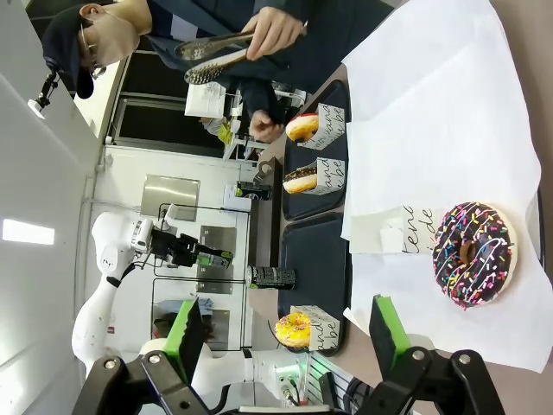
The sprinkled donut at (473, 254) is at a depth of 22.9 centimeters.
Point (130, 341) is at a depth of 341.6 centimeters.
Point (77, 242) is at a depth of 326.6 centimeters.
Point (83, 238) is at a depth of 341.0 centimeters.
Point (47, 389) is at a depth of 224.2 centimeters.
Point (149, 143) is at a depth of 393.1 centimeters.
